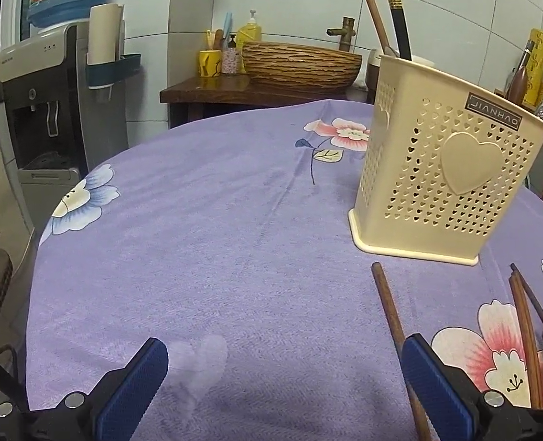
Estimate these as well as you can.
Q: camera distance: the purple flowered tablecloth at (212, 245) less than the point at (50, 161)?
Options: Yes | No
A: Yes
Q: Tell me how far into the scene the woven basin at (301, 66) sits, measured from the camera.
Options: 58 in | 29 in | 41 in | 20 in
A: 29 in
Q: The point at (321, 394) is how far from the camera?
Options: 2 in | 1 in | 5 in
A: 5 in
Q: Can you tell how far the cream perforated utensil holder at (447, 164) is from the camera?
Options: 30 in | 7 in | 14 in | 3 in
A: 7 in
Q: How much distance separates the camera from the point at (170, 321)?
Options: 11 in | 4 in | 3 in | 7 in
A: 7 in
